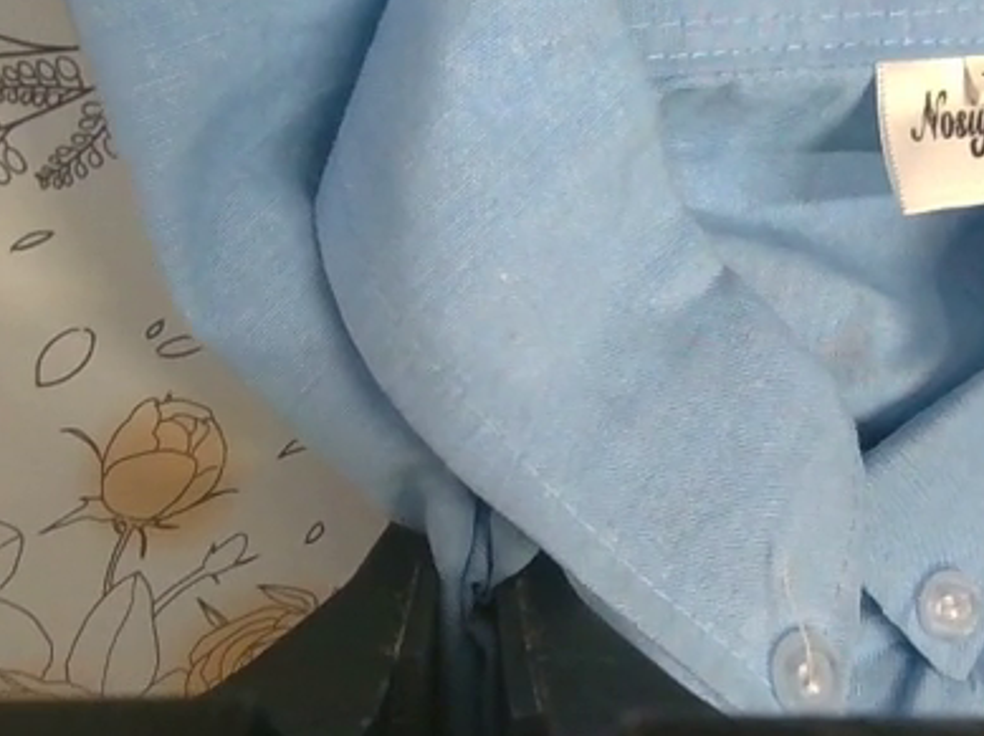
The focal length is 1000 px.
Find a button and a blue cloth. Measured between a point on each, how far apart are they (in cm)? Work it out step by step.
Button: at (947, 598), depth ~ 16.7 cm
Blue cloth: at (486, 87), depth ~ 11.6 cm
Gap in the image plane ~ 10.5 cm
Depth gap = 16.7 - 11.6 = 5.1 cm
Distance = sqrt(gap in the image plane**2 + depth gap**2) = sqrt(10.5**2 + 5.1**2) = 11.7 cm
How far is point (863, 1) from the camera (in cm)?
14.7
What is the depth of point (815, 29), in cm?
14.5
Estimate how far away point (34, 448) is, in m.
0.13
